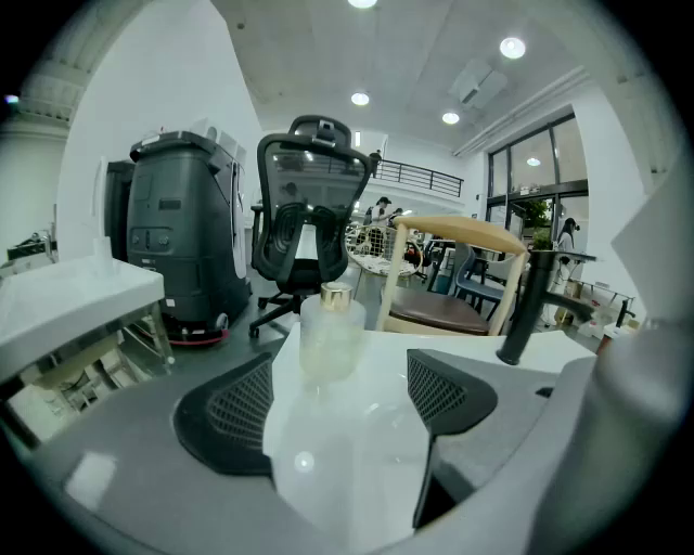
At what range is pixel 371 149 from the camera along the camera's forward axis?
508.7 centimetres

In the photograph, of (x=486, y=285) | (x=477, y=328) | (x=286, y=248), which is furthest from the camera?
(x=486, y=285)

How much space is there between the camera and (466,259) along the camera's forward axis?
35.62 inches

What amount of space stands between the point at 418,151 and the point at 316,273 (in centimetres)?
672.9

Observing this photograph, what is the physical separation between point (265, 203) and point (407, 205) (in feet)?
18.993

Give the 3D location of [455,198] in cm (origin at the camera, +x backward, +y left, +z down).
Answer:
(-495.0, -397.2, -272.3)

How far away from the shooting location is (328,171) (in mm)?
664

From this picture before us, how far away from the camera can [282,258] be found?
0.731m

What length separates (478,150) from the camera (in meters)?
3.968

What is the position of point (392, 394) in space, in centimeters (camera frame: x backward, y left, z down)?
(-14.1, -4.7, 12.1)

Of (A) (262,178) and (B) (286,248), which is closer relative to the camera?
(A) (262,178)

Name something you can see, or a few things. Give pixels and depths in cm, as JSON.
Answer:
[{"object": "bottle", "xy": [331, 339], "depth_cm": 14.7}]

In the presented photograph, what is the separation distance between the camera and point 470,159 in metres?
4.448

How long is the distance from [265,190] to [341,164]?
35.5 centimetres

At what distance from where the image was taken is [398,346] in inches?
8.32

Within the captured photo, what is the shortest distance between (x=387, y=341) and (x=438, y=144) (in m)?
7.595

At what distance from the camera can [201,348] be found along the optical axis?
2.063 feet

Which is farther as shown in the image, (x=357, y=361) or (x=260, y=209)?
(x=260, y=209)
